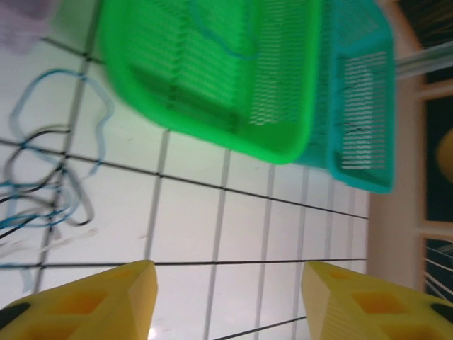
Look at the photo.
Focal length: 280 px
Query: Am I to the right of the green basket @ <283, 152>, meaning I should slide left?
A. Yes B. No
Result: B.
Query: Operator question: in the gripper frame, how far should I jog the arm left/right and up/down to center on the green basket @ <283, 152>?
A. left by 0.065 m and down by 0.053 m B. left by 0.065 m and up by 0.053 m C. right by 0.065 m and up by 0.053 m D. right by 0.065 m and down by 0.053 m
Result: D.
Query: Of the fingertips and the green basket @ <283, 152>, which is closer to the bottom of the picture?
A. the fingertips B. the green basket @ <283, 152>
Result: A.
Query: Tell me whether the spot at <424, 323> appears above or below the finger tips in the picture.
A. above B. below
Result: B.
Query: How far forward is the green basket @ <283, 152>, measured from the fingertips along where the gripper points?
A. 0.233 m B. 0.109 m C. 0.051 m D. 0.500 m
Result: A.
